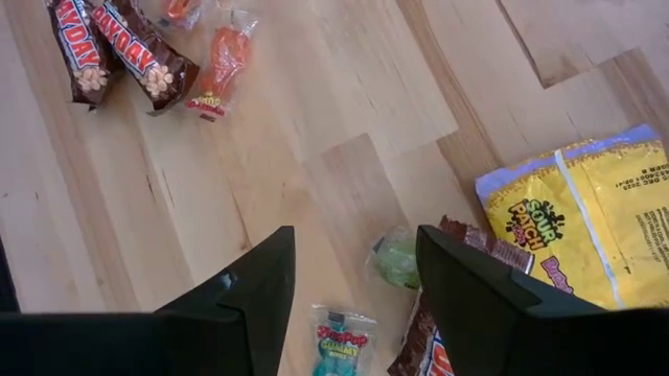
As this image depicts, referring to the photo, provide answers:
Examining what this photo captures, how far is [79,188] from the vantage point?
9.17 inches

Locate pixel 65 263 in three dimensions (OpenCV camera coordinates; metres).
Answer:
(-0.184, 0.053, 0.233)

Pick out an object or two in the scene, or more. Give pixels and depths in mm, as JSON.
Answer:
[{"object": "yellow bag", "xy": [585, 224], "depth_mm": 153}]

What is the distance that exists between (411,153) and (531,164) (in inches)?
2.26

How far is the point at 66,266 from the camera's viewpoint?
233 millimetres

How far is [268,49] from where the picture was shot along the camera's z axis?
20.3 cm

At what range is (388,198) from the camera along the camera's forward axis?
182 mm

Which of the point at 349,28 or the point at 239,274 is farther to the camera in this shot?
the point at 349,28

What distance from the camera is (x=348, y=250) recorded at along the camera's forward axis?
186mm

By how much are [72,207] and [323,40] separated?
0.204 metres

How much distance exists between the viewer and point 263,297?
6.8 centimetres

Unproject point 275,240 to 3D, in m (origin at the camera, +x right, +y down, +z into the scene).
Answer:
(-0.016, 0.015, 0.093)

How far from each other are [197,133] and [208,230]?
0.061m

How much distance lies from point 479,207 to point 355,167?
0.066 meters

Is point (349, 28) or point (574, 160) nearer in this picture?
point (574, 160)

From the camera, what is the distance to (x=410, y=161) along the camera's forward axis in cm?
18.0

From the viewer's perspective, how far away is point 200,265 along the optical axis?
0.208 metres

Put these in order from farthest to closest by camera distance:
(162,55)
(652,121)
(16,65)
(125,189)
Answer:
(16,65)
(125,189)
(162,55)
(652,121)
